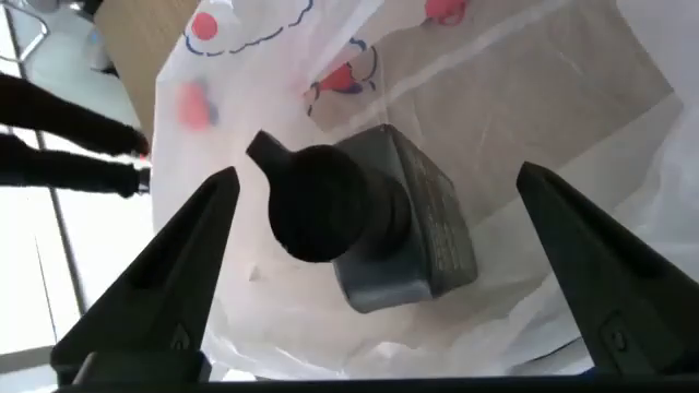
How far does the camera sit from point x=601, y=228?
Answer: Point x=601, y=228 is at a depth of 3.3 inches.
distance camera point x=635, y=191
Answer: Relative to the camera, point x=635, y=191 sits at a depth of 5.4 inches.
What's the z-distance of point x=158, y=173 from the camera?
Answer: The distance between the camera and point x=158, y=173 comes out to 6.2 inches.
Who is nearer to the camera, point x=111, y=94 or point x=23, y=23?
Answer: Depth-wise, of point x=111, y=94 and point x=23, y=23, the nearer is point x=111, y=94.
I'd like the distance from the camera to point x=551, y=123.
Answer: Relative to the camera, point x=551, y=123 sits at a depth of 6.4 inches.
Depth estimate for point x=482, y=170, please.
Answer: In camera coordinates, point x=482, y=170 has a depth of 6.9 inches.
